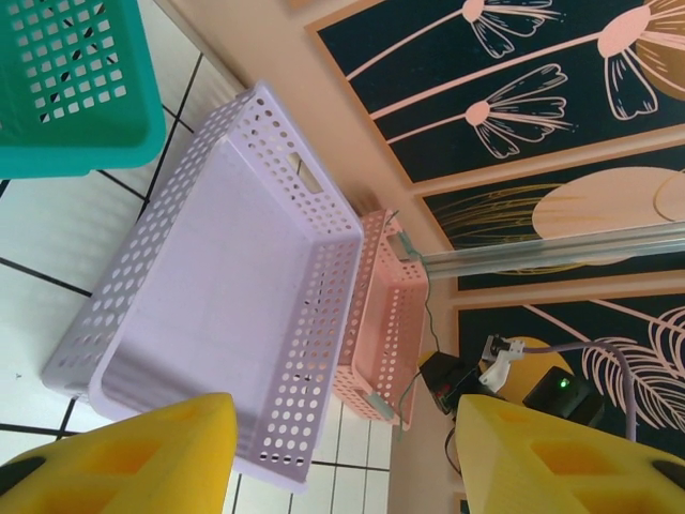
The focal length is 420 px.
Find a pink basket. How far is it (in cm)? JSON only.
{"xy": [383, 331], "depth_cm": 77.7}
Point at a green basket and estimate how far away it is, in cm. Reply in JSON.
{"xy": [79, 102], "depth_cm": 28.7}
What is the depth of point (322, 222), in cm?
58.3
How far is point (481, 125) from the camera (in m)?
0.582
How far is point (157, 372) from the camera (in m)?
0.373
